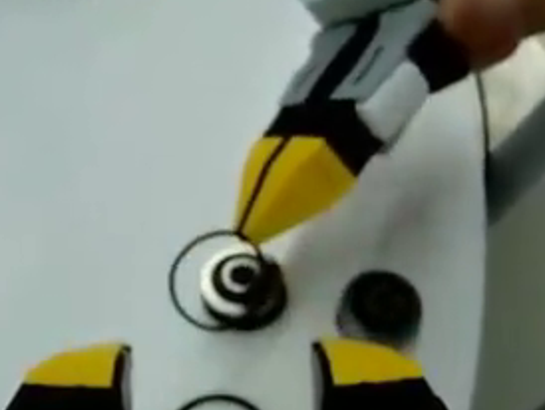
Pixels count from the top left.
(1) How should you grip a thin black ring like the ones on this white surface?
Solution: Pinch its edge gently, without overstretching it.
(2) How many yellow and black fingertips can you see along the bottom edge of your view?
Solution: There are two, one on the left and one on the right.
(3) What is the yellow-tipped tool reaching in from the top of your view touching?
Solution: Its tip is touching a thin black ring beside a round black and white stepped part.
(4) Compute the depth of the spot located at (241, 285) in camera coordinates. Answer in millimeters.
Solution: 200
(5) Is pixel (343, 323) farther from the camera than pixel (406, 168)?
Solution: No
